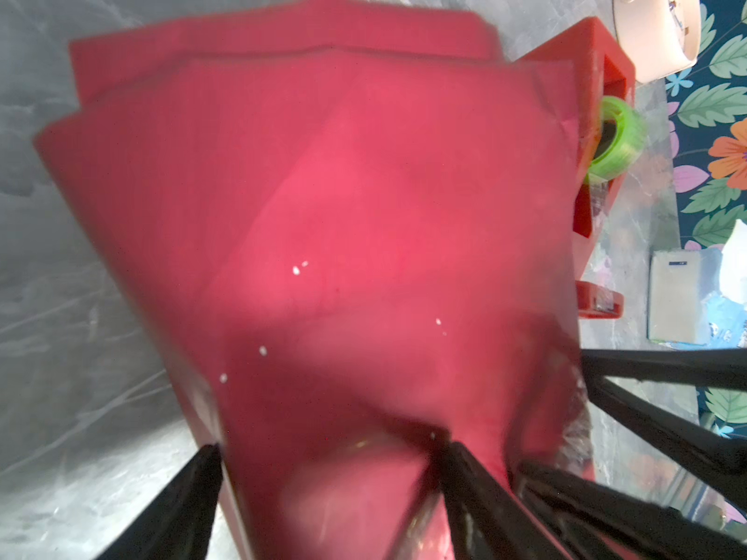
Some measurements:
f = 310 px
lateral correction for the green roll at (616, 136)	Right.
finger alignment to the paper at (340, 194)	Right: 0.002 meters, then up: 0.073 meters.
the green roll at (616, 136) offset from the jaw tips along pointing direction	0.109 meters.
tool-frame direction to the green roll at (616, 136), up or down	Up.
